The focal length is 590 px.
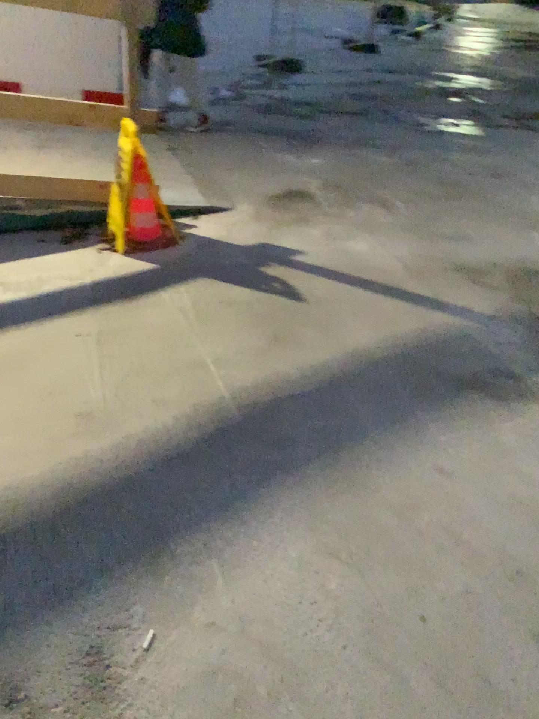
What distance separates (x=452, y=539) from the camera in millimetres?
1671

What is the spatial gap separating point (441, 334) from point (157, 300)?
130 cm

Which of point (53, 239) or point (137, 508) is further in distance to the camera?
point (53, 239)

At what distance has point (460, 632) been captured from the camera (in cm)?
144

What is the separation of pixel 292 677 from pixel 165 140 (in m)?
4.51

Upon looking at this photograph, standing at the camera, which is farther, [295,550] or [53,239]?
[53,239]

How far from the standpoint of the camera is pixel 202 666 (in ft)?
4.45

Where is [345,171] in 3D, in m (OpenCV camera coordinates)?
(0.60, -1.40, 4.61)

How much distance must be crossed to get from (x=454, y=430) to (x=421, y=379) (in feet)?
1.00

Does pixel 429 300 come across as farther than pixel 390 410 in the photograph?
Yes

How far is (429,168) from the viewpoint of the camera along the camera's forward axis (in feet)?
15.7

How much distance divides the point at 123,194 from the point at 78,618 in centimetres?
224

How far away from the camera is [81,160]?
4070mm

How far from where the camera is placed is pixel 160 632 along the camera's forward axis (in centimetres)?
142

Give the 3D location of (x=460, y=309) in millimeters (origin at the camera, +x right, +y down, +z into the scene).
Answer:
(919, -205, 2836)

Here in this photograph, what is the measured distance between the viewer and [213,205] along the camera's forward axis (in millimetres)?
3746

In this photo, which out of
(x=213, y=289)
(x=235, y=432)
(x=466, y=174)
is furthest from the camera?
(x=466, y=174)

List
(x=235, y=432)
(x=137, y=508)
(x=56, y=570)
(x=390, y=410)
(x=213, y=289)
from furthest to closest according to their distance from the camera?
(x=213, y=289), (x=390, y=410), (x=235, y=432), (x=137, y=508), (x=56, y=570)

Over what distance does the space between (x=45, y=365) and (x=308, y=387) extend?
1.04m

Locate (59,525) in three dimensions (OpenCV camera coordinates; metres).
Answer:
(-0.60, 0.49, 1.69)

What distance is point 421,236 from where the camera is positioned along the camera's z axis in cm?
358

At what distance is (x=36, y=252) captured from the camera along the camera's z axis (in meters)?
3.16

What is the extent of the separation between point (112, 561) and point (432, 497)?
95cm
